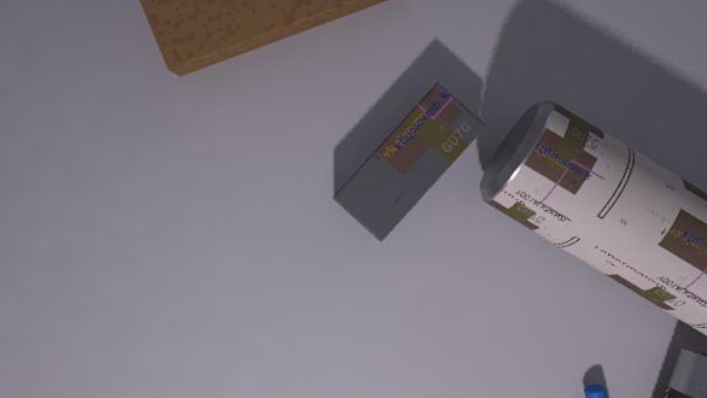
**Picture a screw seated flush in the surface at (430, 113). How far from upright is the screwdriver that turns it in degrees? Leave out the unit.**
0

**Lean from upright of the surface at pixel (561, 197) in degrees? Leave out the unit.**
60

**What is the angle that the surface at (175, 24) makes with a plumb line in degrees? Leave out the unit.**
80

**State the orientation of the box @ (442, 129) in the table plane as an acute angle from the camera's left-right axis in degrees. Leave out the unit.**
48

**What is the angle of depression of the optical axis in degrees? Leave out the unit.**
86

